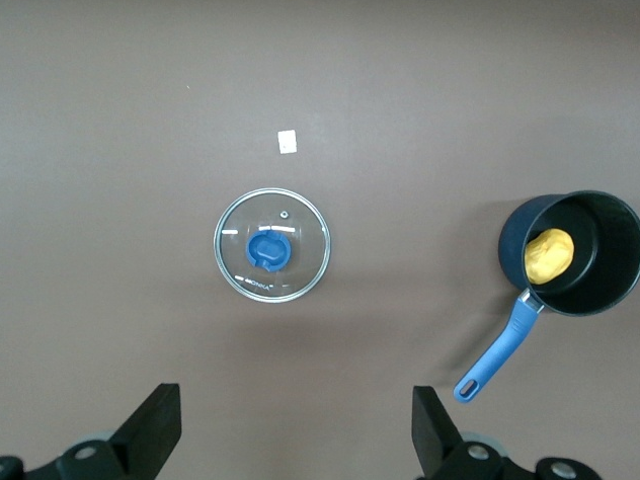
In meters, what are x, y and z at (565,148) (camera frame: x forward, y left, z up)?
(0.578, -0.366, 0.136)

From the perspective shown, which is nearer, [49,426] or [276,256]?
[276,256]

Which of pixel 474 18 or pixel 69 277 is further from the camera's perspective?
pixel 69 277

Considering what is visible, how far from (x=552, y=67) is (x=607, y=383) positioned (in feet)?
1.647

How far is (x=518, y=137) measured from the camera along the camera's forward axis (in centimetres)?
57.5

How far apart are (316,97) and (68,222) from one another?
40.9 cm

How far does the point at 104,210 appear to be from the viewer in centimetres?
57.9

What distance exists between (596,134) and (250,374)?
0.638m

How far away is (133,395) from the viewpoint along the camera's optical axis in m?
0.613

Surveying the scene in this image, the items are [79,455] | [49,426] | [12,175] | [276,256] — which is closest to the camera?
[79,455]

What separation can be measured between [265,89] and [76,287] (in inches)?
16.12

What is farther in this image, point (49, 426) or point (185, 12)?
point (49, 426)

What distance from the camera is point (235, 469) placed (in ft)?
2.070

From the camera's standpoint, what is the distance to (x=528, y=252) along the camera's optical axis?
560 millimetres

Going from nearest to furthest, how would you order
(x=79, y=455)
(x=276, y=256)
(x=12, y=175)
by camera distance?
(x=79, y=455)
(x=276, y=256)
(x=12, y=175)

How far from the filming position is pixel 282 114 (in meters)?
0.566

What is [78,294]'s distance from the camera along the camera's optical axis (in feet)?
1.946

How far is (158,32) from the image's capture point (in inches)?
21.68

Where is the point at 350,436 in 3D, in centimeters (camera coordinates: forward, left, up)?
(62.7, -5.0, -31.8)

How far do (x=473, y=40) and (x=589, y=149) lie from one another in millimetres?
238

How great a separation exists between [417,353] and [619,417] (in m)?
0.354

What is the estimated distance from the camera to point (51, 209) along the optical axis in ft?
1.894

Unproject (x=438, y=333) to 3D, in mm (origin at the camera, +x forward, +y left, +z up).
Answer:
(608, -186, -146)
